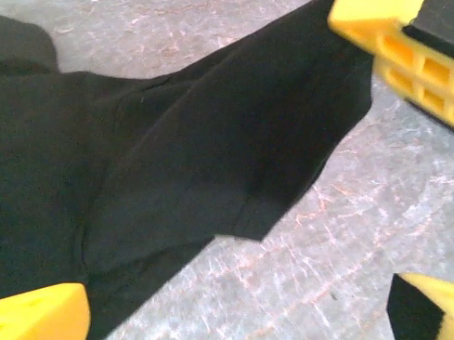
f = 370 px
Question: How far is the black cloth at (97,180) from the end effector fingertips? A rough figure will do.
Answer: 20 centimeters

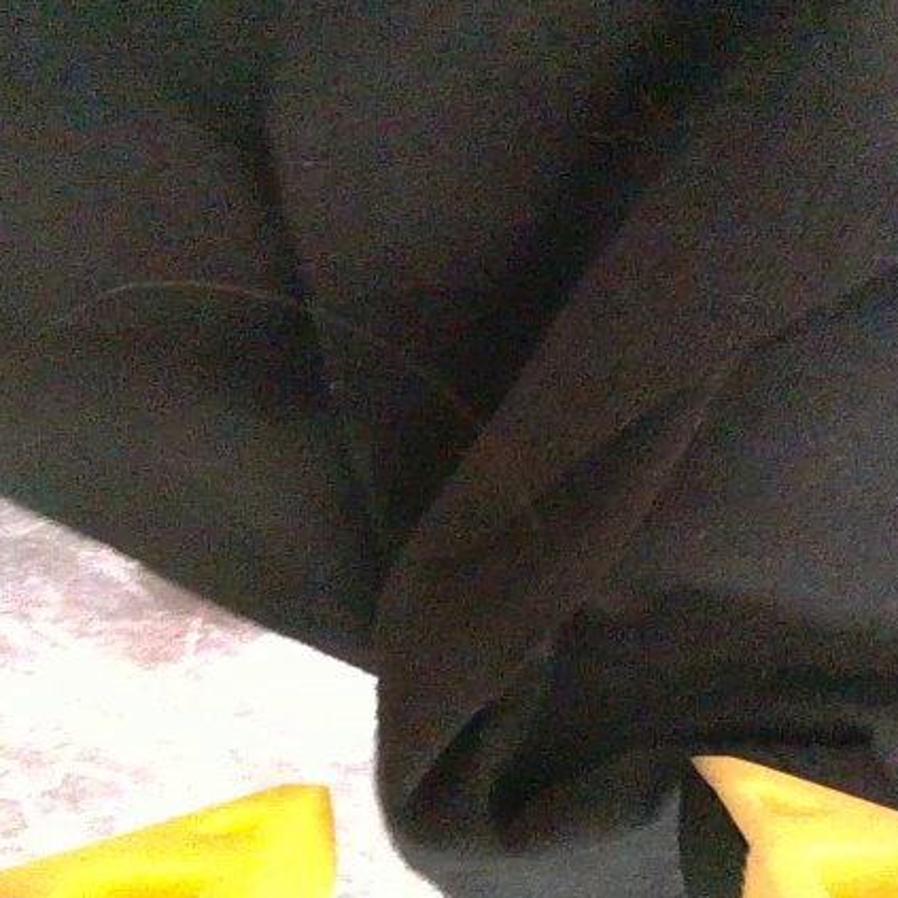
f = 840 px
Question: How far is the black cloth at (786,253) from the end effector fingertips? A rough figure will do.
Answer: 7 centimeters

